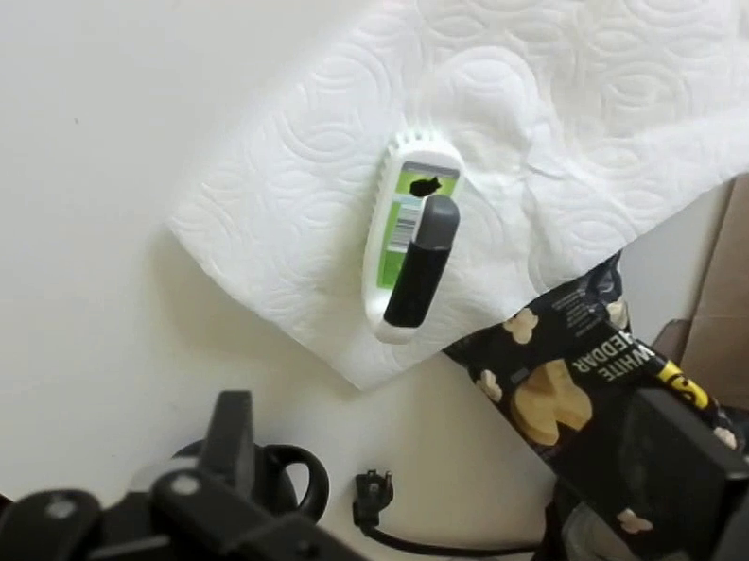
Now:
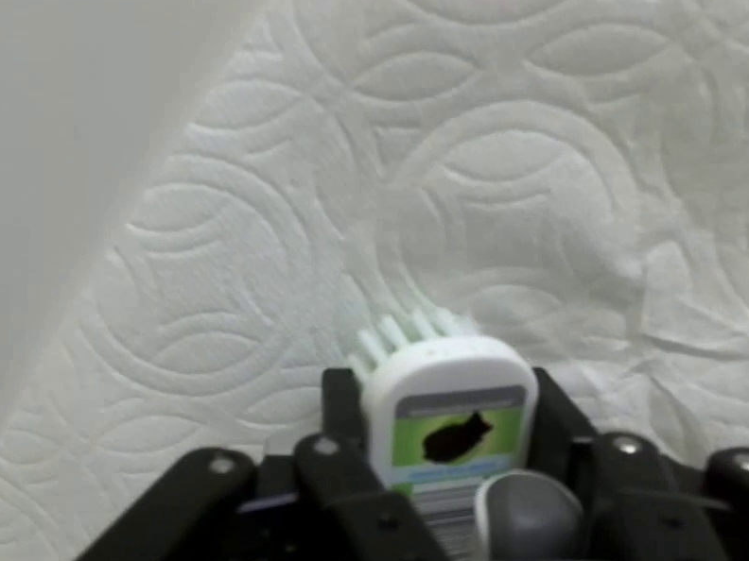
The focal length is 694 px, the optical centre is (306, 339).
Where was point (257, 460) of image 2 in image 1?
[342, 198]
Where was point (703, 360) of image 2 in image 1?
[547, 177]
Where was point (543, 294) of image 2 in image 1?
[489, 137]
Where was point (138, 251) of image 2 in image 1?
[311, 86]
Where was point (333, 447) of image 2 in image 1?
on the gripper
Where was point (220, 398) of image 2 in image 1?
[332, 164]
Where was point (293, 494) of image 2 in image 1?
on the gripper
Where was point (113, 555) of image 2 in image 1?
on the gripper
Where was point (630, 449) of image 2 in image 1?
on the gripper
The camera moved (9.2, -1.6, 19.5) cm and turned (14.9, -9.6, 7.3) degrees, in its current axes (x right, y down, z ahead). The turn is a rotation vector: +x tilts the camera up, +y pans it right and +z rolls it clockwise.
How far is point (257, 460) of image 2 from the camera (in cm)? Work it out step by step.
In image 1: (342, 198)
Lens distortion: small
Corrected for the turn = (342, 198) rotated by (-14.9, 9.6, -7.3) degrees = (452, 368)
Parallax in x = 452 − 257 = 195 px
Pixels from centre = 452 − 306 = 146 px
Depth = (focal length × move right − pixels from centre × move ahead) / parallax = (694 × 9.2 − 146 × 19.5) / 195 = (6384.8 − 2847) / 195 = 3537.8 / 195 = 18.1 cm
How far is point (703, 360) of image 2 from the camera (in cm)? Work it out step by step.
In image 1: (547, 177)
Lens distortion: small
Corrected for the turn = (547, 177) rotated by (-14.9, 9.6, -7.3) degrees = (664, 317)
Parallax in y = 317 − 360 = -43 px
Pixels from centre = 317 − 339 = -22 px
Depth = (focal length × move down − pixels from centre × move ahead) / parallax = (694 × (-1.6) − (-22) × 19.5) / (-43) = (-1110.4 − (-429)) / (-43) = -681.4 / (-43) = 15.8 cm
